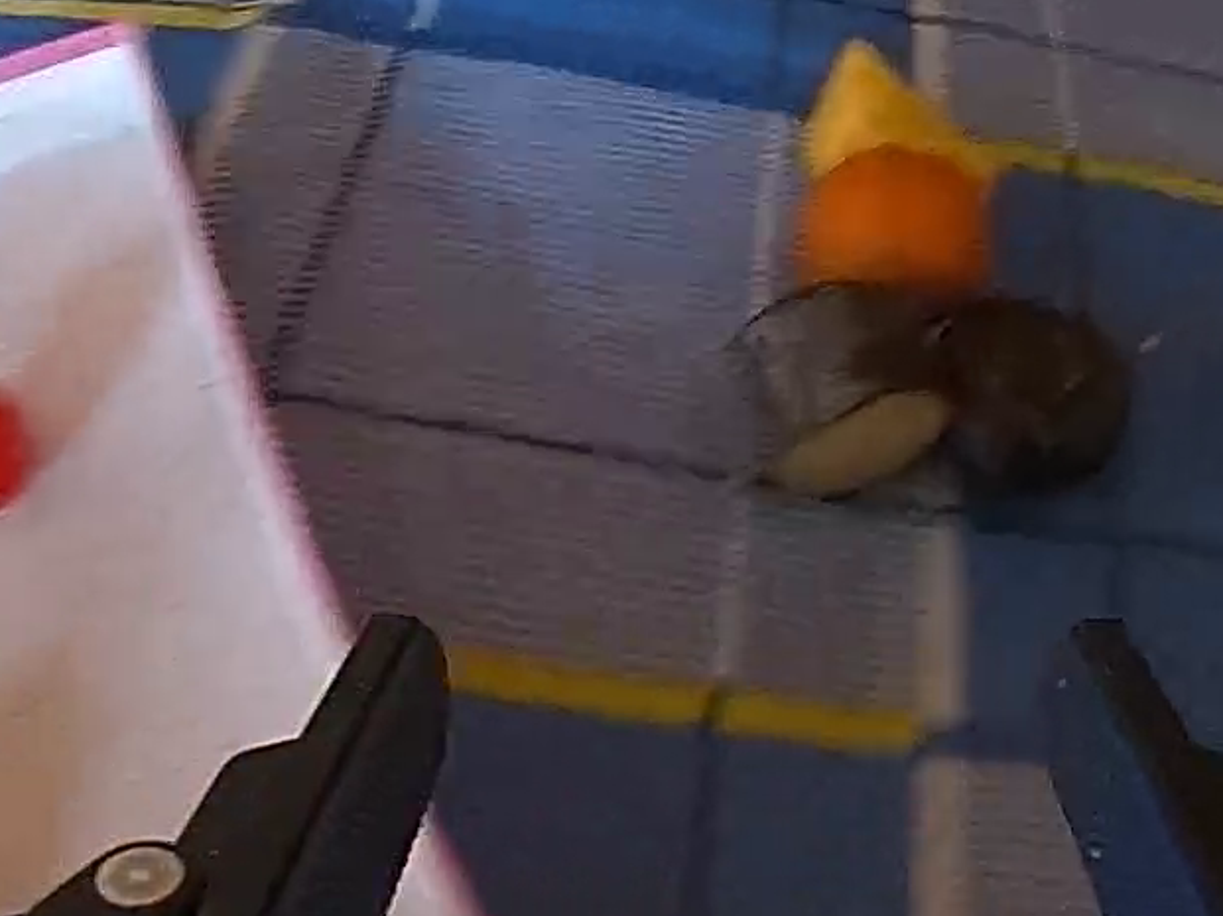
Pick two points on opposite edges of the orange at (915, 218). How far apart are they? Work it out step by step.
Actual size ≈ 3.7 cm
Endpoints: (802, 210), (985, 224)
Size in pixels = √((985 - 802)² + (224 - 210)²) = 184 px
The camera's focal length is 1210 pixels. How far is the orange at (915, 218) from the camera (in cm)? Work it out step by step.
Depth = focal length × actual size / size in pixels = 1210 × 3.7 / 184 = 24.3 cm
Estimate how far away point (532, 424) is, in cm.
23.2
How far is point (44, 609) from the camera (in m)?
0.19
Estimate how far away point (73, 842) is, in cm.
16.6
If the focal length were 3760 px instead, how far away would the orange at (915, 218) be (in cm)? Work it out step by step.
Depth = focal length × actual size / size in pixels = 3760 × 3.7 / 184 = 75.6 cm
